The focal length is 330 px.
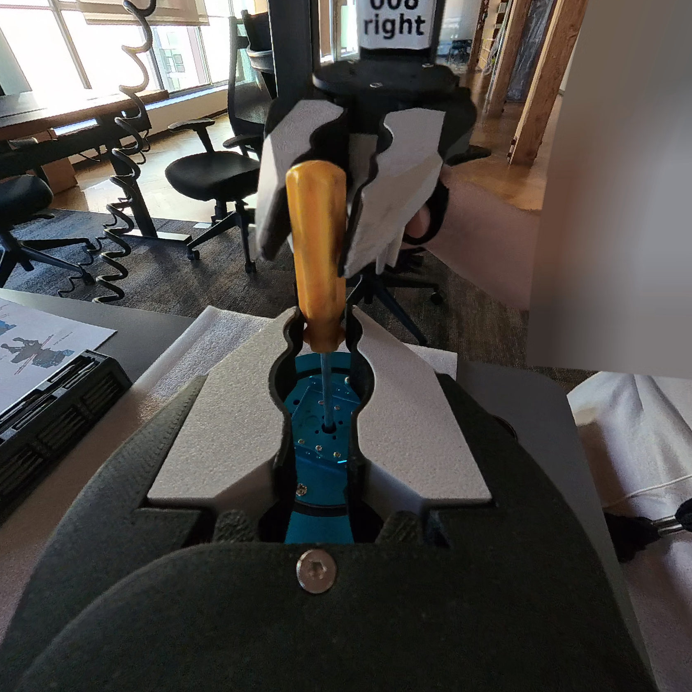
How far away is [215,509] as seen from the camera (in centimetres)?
6.2

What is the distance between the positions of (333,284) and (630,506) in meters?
0.269

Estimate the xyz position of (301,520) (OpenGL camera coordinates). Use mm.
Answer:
(-21, -78, -149)

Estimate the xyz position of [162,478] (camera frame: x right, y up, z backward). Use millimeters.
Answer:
(-38, -27, -66)

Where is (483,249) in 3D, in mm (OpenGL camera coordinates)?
(110, 79, -274)

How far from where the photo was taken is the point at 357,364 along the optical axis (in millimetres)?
107

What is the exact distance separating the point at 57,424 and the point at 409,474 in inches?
11.45

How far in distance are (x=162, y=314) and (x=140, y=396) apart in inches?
5.02

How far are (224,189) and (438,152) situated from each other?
5.408 ft

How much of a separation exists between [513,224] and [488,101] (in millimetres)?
5683

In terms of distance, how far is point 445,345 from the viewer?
4.502ft

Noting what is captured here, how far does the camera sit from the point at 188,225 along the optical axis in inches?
85.85

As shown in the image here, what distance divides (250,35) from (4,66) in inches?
108.48

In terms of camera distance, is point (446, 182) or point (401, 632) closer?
point (401, 632)

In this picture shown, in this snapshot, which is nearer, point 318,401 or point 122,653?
point 122,653

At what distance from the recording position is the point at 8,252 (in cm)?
148.0

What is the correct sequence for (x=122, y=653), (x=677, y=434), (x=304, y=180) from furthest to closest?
(x=677, y=434), (x=304, y=180), (x=122, y=653)

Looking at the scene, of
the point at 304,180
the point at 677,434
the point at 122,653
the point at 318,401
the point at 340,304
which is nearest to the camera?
the point at 122,653

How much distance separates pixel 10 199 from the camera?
131.2 centimetres

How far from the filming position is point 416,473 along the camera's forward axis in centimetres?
7.0

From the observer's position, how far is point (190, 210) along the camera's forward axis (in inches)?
94.26

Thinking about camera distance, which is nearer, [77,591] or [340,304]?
[77,591]

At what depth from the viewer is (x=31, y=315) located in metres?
0.368
